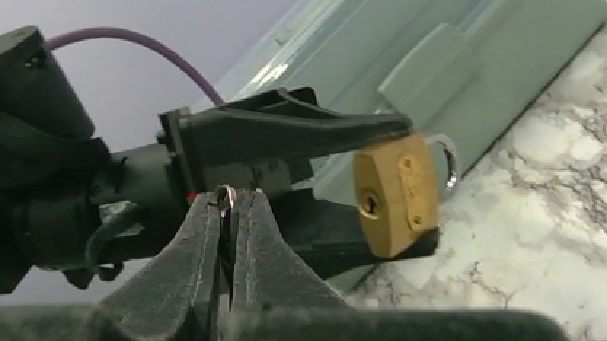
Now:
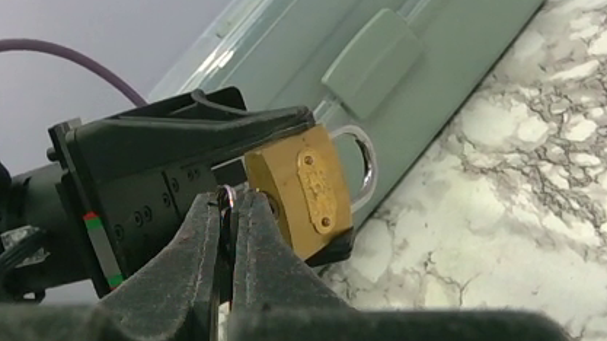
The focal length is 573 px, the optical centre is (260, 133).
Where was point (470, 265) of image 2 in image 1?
[517, 277]
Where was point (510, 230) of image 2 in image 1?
[559, 245]
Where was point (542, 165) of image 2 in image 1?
[594, 184]
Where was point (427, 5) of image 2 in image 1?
[485, 21]
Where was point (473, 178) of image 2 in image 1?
[523, 193]
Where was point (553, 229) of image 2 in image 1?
[603, 246]
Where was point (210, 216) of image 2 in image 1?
on the gripper
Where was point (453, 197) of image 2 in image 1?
[501, 210]
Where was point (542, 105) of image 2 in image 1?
[596, 125]
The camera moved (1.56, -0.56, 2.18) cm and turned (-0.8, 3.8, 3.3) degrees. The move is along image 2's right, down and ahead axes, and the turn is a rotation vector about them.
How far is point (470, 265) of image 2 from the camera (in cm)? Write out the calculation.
Match in image 1: (517, 277)
Lens distortion: small
With the camera's turn undone = (517, 277) rotated by (0.8, -3.8, -3.3) degrees = (479, 251)
Parallax in y = 251 − 265 = -14 px
Pixels from centre = 251 − 133 = 118 px
Depth = (focal length × move down − pixels from centre × move ahead) / parallax = (573 × (-0.56) − 118 × 2.18) / (-14) = (-320.88 − 257.24) / (-14) = -578.12 / (-14) = 41.3 cm
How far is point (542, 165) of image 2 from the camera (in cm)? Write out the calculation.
Match in image 1: (594, 184)
Lens distortion: small
With the camera's turn undone = (594, 184) rotated by (0.8, -3.8, -3.3) degrees = (547, 157)
Parallax in y = 157 − 165 = -8 px, too small to triangulate
Estimated depth ≈ 42.6 cm
